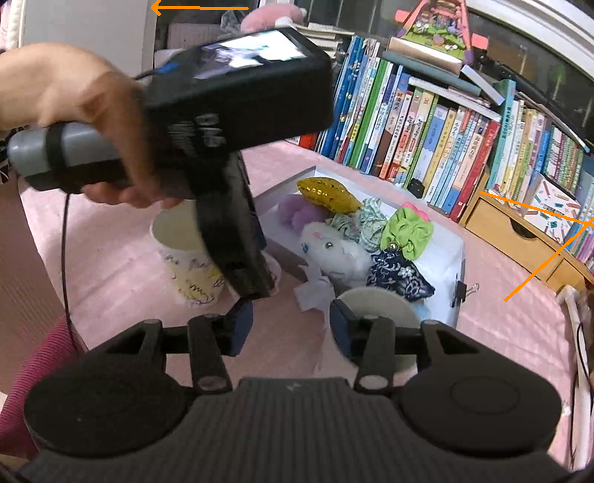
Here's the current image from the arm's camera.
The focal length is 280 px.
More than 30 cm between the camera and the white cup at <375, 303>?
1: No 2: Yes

1

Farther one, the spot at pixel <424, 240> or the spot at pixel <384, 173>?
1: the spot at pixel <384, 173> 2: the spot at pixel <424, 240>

1

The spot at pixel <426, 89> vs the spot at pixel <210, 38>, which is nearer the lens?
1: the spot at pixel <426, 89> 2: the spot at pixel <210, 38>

1

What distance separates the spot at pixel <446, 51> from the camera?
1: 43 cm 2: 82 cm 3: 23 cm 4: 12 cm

1

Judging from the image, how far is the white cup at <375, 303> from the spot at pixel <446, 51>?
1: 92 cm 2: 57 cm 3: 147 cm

2

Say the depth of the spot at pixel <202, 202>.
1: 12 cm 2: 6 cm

1

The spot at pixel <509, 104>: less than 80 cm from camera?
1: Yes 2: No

1

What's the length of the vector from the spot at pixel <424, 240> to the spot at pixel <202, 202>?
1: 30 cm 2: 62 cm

1

